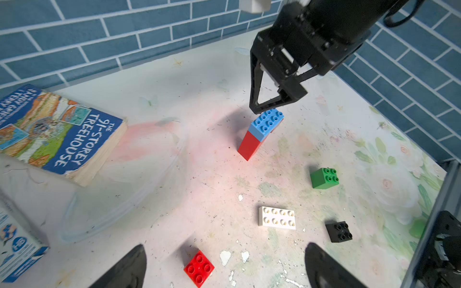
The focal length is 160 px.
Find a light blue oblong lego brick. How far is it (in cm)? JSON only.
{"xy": [266, 122], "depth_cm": 28.2}
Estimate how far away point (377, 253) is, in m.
0.33
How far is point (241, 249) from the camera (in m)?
0.28
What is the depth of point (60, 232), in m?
0.25
